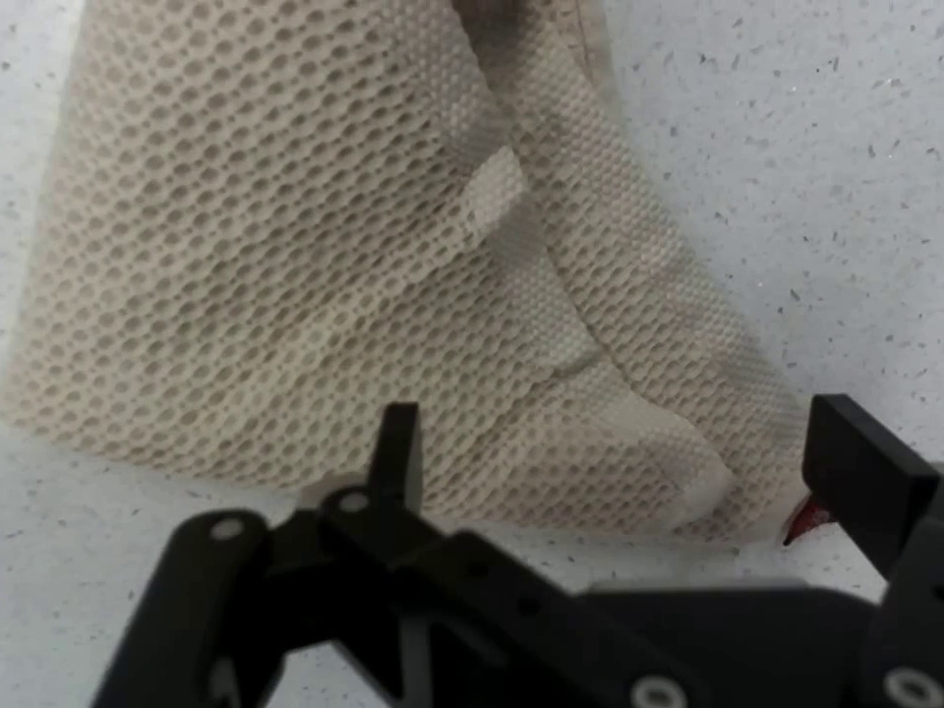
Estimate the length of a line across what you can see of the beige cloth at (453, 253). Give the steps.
True size ~ 18.1 cm
Opposite edges: (39, 217), (706, 276)
Size in the image = sqrt((706 - 39)**2 + (276 - 217)**2) = 670 px
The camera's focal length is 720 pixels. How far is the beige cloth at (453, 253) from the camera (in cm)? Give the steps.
Distance from the camera = focal length * true size / size in the image = 720 * 18.1 / 670 = 19.5 cm
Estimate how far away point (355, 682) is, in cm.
25.8
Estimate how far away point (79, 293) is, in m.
0.173
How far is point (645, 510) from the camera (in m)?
0.211
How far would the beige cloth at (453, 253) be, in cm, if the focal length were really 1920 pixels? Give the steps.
Distance from the camera = focal length * true size / size in the image = 1920 * 18.1 / 670 = 51.9 cm
